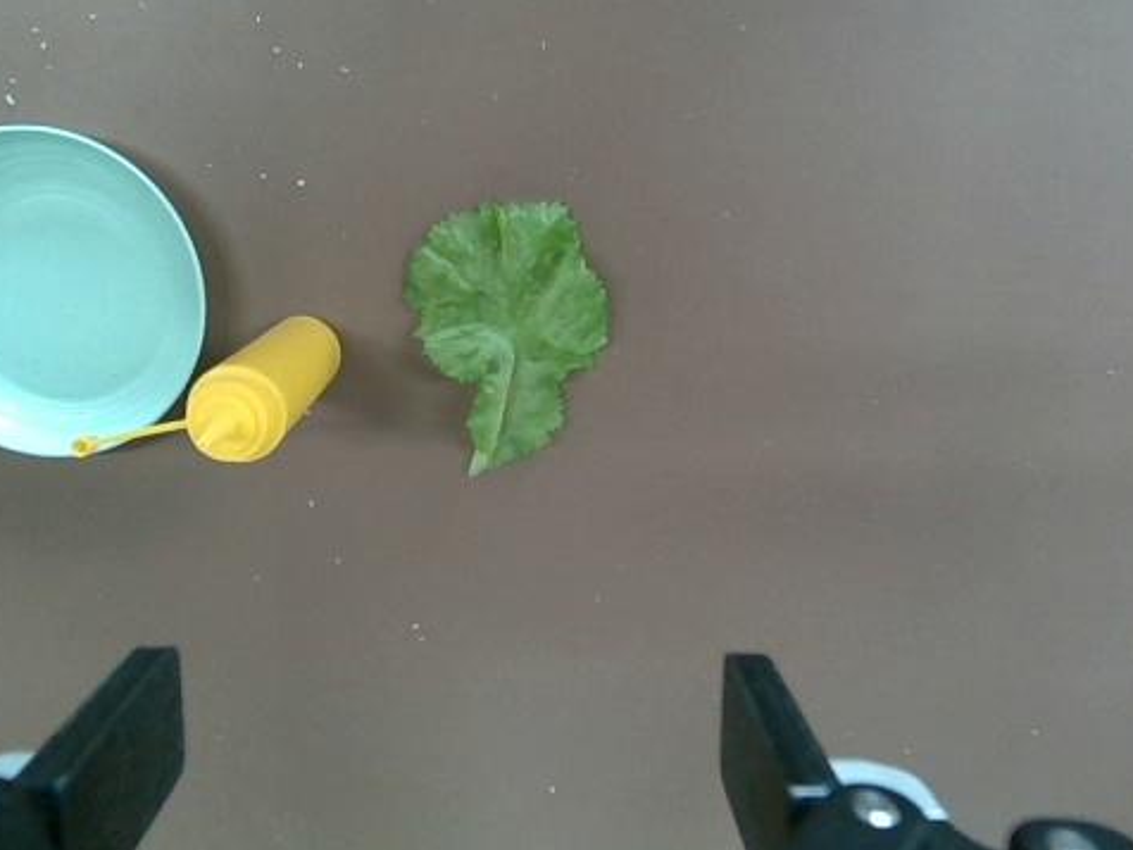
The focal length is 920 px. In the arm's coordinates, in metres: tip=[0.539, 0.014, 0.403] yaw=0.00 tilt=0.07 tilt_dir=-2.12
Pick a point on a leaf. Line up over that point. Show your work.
Leaf: pixel (503, 289)
Going straight down, the gripper lands at: (521, 326)
Gap right in the image: about -0.011 m
Gap up in the image: about 0.022 m
Image right, in the arm's axes = (cos(yaw), sin(yaw)) = (cos(0.00), sin(0.00)) = (1.000, 0.000)
Image up, in the arm's axes = (-sin(yaw), cos(yaw)) = (0.000, 1.000)
Move = gap right * image right + gap up * image up = -0.011 * (1.000, 0.000) + 0.022 * (0.000, 1.000) = (-0.011, 0.022) m
Target = tip + move = (0.539, 0.014) + (-0.011, 0.022) = (0.528, 0.036) m
Length of the move = sqrt((-0.011)^2 + 0.022^2) = 0.025 m
Lined up already (within 0.02 m)? 0.025 >= 0.02, so no
